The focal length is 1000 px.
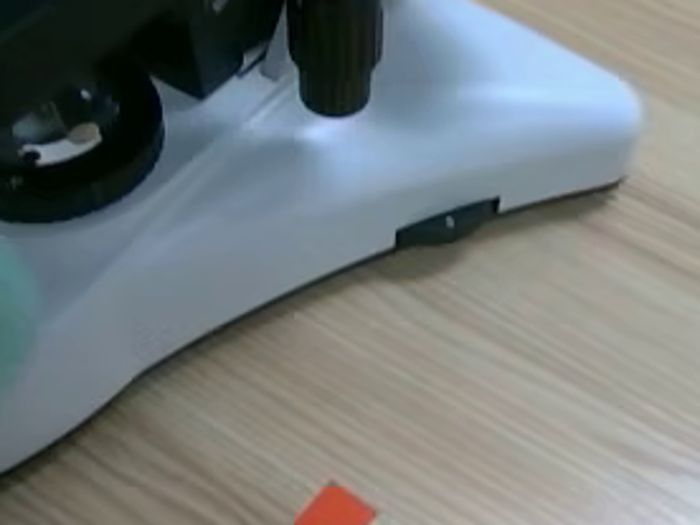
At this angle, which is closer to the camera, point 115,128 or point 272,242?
point 115,128

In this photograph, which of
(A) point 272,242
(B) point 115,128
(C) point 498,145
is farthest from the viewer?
(C) point 498,145

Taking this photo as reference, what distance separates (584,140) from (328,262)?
11.1 centimetres

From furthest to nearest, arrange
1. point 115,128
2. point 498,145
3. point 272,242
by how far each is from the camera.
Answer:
point 498,145
point 272,242
point 115,128

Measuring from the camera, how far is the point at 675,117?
1.437 feet

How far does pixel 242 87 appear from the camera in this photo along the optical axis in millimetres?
334

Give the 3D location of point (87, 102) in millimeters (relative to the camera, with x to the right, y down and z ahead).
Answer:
(-74, -46, 296)

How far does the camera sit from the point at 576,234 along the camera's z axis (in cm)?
39.3

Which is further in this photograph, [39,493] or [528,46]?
[528,46]

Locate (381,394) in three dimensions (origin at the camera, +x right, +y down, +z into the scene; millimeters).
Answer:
(12, 46, 346)

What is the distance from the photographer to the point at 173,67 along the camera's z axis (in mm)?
305

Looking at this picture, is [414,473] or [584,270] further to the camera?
[584,270]

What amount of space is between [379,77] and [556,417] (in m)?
0.136

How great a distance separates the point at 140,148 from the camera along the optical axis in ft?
0.988

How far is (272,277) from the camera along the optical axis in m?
0.343

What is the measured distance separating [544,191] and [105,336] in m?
0.177

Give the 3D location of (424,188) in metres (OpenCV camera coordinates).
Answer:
(0.027, -0.026, 0.355)

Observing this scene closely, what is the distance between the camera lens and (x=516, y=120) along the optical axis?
364 mm

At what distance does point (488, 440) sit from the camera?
0.335 m

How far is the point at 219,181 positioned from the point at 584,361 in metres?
0.145

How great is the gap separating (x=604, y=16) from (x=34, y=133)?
299mm

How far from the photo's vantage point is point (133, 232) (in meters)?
0.300

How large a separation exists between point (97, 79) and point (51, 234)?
0.159 ft
